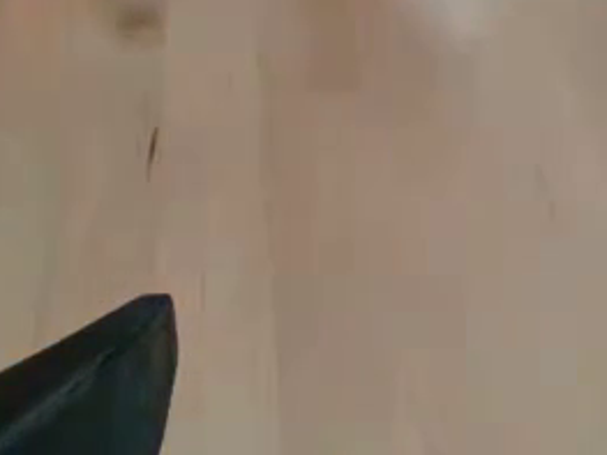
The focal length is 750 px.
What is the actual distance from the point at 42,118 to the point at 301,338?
0.18 meters

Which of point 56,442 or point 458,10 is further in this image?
point 458,10

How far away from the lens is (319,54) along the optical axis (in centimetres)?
36.5

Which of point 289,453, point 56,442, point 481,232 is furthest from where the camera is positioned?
point 481,232

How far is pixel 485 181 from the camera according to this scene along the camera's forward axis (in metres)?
0.31

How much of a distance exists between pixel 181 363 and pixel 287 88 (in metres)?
0.14

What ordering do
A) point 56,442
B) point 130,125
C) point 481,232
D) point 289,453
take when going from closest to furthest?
point 56,442, point 289,453, point 481,232, point 130,125

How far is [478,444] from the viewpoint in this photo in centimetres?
24.8

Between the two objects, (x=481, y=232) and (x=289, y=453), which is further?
(x=481, y=232)

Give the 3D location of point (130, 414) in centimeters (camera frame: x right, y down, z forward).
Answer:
(-2.0, 2.2, 9.0)

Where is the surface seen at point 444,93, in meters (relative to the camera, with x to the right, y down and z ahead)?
(0.065, -0.061, 0.338)

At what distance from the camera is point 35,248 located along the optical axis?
1.064 feet

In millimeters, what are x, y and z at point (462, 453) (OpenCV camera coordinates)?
(53, 75, 247)

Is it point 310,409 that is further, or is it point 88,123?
point 88,123

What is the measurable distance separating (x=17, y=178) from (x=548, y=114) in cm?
24.1

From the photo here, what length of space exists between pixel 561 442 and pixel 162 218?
0.18 metres

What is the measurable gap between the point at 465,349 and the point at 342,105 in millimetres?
133

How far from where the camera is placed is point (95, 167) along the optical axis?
345mm

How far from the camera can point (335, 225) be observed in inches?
12.09

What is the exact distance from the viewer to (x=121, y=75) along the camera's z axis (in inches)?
14.87

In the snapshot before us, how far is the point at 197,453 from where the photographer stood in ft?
0.86

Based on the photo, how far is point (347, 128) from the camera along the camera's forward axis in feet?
1.10

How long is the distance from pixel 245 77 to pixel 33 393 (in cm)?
30.2
